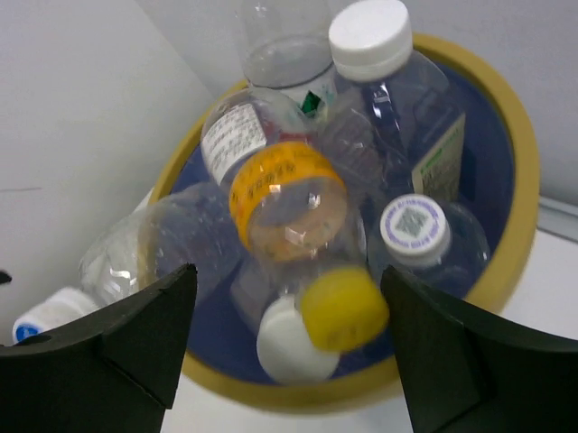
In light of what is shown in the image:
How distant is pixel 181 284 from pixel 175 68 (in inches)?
32.08

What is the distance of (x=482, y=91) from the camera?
0.189m

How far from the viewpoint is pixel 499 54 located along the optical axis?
1.072ft

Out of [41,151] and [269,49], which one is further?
[41,151]

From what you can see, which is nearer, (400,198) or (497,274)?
(497,274)

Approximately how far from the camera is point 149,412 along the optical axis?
0.099 m

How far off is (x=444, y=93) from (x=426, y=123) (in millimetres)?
20

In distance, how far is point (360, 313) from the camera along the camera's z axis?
129 mm

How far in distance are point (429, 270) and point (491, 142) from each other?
0.082 metres

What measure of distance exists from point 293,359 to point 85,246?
2.663 ft

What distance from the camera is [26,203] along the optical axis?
2.307 ft

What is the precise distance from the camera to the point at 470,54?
0.200 meters

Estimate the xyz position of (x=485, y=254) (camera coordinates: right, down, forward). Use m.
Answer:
(0.087, 0.016, 0.162)

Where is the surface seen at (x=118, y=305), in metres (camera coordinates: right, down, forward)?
(-0.050, 0.024, 0.099)

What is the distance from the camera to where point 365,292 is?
0.132m

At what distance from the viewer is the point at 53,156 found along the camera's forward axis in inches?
27.83

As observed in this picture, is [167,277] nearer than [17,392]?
No

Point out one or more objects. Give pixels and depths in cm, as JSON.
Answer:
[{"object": "orange label", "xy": [284, 161], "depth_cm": 16.3}]
